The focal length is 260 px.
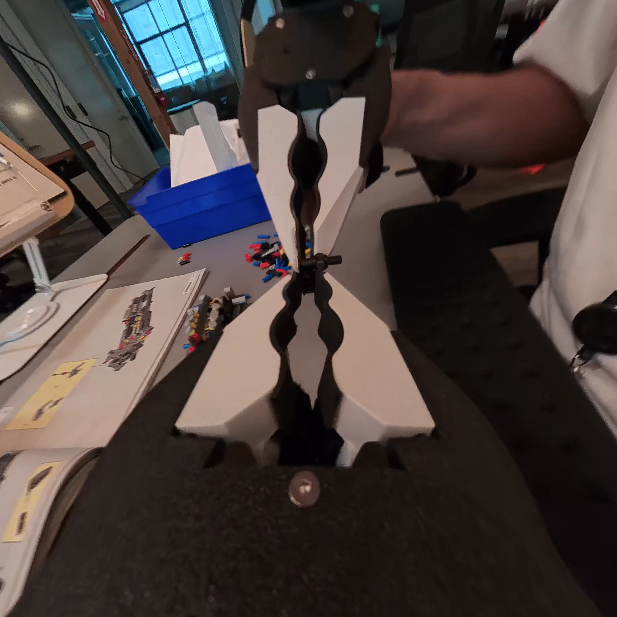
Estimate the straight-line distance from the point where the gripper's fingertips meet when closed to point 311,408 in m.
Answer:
0.108

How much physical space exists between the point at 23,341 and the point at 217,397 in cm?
51.8

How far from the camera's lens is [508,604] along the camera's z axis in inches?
1.48

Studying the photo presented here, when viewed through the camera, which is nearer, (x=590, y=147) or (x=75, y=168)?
(x=590, y=147)

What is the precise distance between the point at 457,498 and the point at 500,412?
0.140 metres

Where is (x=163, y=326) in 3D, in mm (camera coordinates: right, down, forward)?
(-186, 23, 331)

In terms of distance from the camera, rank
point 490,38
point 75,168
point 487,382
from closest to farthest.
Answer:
1. point 487,382
2. point 490,38
3. point 75,168

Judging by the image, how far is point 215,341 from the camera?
91mm

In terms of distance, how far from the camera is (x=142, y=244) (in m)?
0.564

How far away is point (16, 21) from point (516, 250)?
19.578 ft

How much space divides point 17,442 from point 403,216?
489mm

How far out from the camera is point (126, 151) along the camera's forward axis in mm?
4554

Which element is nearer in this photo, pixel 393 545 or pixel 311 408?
pixel 393 545

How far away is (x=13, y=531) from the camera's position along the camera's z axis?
17.6 cm

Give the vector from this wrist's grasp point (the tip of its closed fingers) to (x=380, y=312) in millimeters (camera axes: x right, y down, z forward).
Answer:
(72, 18, 108)

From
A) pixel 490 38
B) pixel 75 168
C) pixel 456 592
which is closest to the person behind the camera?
pixel 456 592

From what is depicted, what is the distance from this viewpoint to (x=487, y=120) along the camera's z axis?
0.806ft

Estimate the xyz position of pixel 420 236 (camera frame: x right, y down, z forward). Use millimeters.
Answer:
(130, -83, 300)

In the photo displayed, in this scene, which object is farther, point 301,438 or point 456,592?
point 301,438

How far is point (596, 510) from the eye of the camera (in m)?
0.118

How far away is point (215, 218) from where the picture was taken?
1.528 ft

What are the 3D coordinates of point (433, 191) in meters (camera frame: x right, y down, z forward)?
(0.459, -0.429, 0.946)

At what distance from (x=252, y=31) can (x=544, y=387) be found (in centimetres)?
167.1

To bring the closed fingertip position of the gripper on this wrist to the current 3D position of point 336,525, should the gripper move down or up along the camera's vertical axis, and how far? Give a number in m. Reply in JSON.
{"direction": "down", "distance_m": 0.052}

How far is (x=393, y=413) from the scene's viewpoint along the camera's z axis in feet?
0.222

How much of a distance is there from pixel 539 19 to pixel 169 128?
440.1 cm

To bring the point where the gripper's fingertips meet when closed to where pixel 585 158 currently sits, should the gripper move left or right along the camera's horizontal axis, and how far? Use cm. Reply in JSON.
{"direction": "right", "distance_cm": 20.5}
